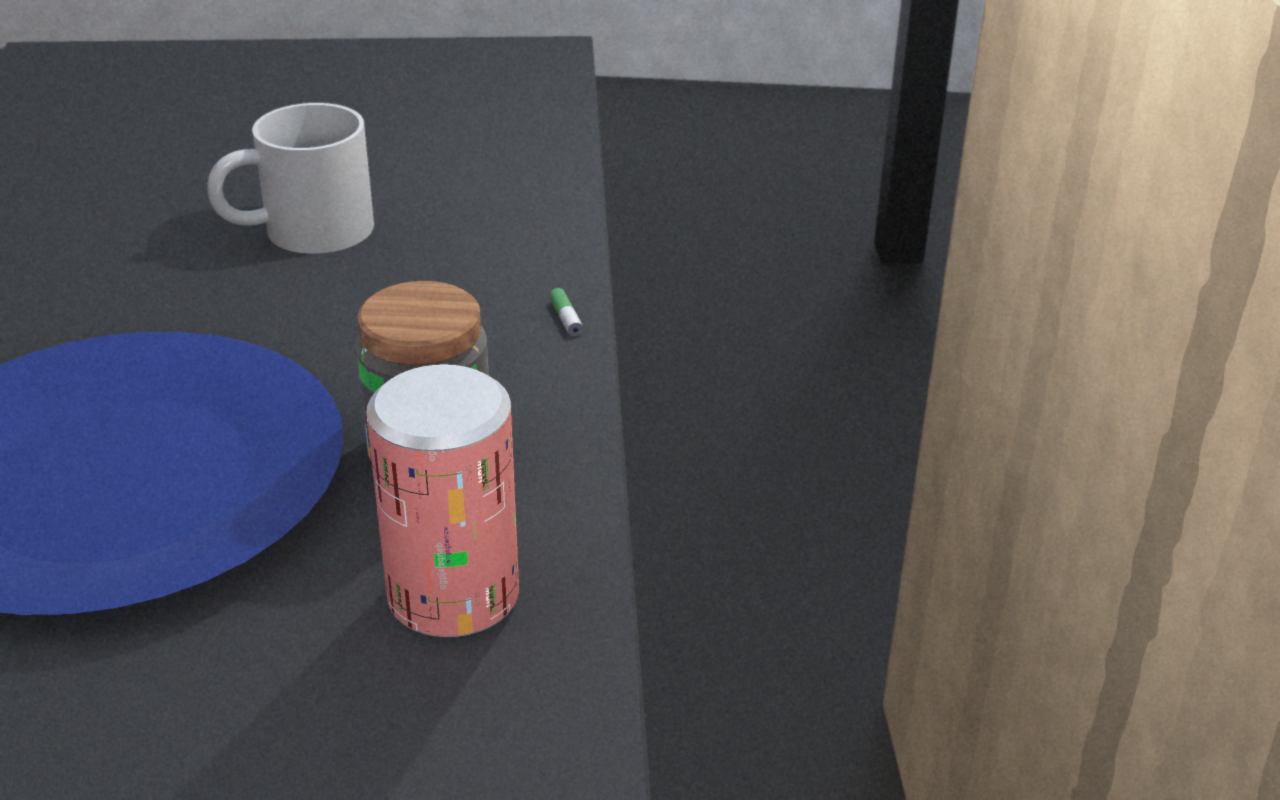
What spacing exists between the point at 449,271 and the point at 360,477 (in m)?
0.23

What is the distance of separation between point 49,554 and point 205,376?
0.16 metres

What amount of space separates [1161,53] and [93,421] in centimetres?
70.2

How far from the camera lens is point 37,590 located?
76.0 centimetres

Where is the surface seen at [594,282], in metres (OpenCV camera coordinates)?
(-0.030, -0.079, 1.033)

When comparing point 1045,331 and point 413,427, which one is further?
point 1045,331

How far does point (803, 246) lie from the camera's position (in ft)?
9.40

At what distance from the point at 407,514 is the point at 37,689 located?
19.5cm

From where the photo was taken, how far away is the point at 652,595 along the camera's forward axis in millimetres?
2080

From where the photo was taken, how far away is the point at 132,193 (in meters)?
1.13

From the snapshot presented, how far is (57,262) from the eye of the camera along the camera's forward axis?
104.7 centimetres

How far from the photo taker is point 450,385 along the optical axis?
28.25 inches

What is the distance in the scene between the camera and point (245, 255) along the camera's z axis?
1057mm

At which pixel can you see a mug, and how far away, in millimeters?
[305, 180], 1028 millimeters

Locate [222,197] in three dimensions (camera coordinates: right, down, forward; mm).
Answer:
(-282, -137, 1039)

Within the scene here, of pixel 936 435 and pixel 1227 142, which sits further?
pixel 936 435

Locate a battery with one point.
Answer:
(566, 312)

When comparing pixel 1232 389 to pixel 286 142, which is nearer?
pixel 1232 389

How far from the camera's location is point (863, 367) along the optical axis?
8.323ft
